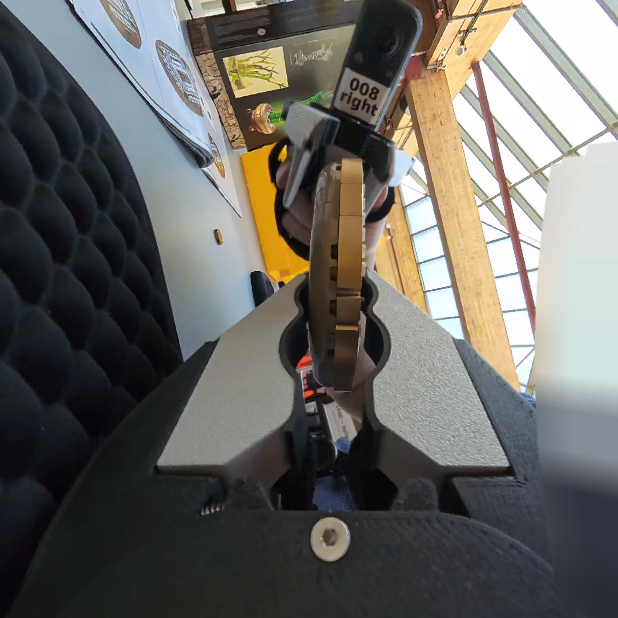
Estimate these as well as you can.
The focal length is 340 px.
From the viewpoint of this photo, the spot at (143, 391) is 11.3 centimetres away.
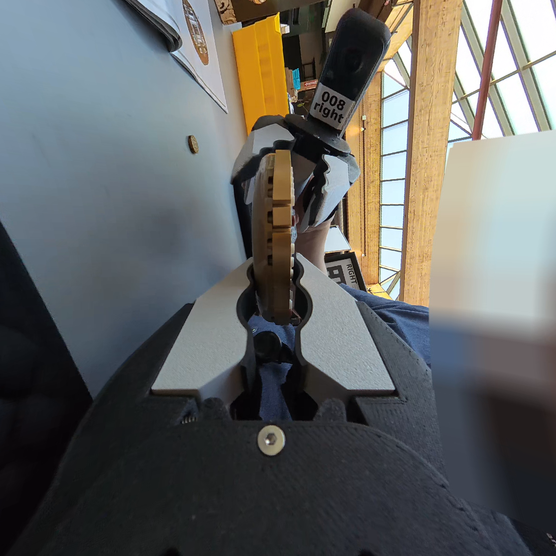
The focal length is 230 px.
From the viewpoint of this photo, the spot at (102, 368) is 10.4 centimetres away.
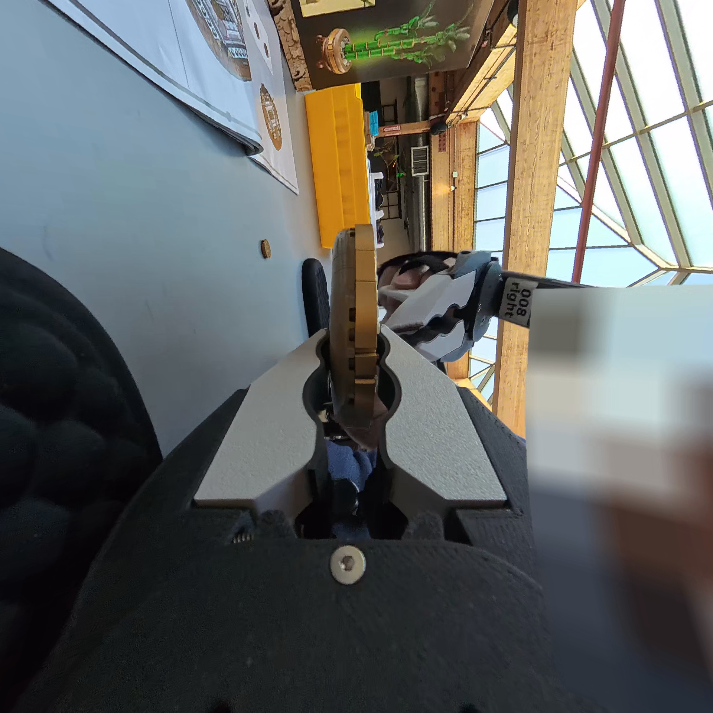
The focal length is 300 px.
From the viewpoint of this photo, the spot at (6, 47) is 7.6 centimetres away.
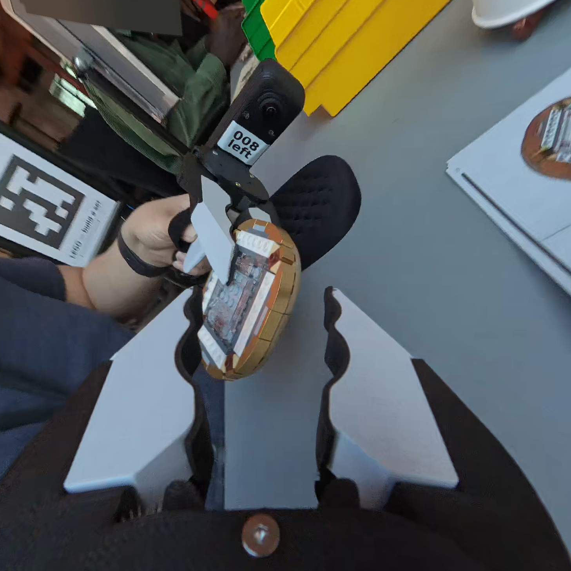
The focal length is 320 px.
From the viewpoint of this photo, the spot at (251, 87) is 25.7 centimetres away.
